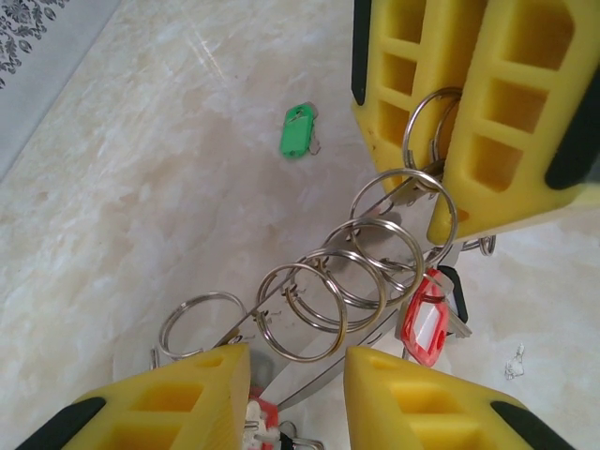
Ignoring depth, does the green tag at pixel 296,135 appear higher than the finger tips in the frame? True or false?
True.

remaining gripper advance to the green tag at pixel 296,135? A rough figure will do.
21 cm from the fingertips.

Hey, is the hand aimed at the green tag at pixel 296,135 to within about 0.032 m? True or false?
true

